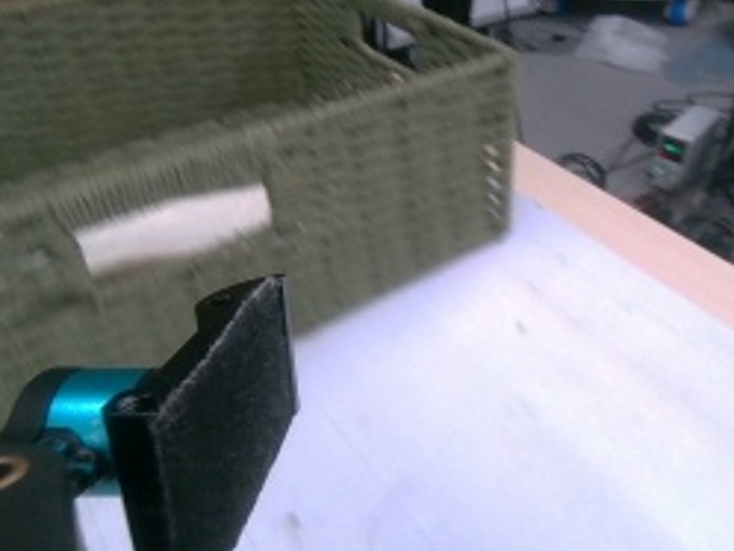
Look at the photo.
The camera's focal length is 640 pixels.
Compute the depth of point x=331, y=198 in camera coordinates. 32.4 cm
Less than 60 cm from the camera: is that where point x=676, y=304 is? Yes
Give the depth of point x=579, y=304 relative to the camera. 35.8 cm
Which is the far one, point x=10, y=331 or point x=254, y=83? Point x=254, y=83
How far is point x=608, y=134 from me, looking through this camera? 184.5 cm
